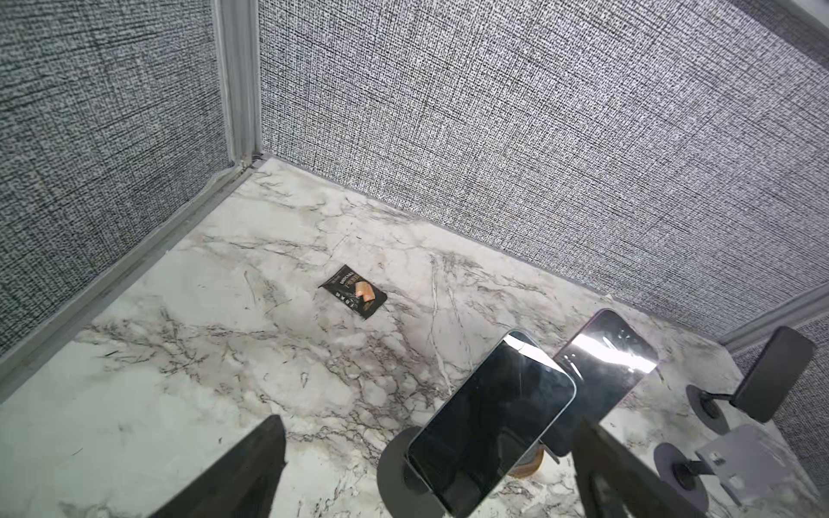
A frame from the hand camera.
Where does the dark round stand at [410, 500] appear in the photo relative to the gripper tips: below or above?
Below
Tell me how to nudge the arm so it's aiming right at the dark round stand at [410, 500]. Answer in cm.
1.3cm left, then 23.4cm down
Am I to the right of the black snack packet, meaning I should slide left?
Yes
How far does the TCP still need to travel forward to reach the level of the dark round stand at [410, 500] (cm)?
9.2cm
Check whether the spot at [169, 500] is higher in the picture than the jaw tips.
No
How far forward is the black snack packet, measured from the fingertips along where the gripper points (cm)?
27.3cm
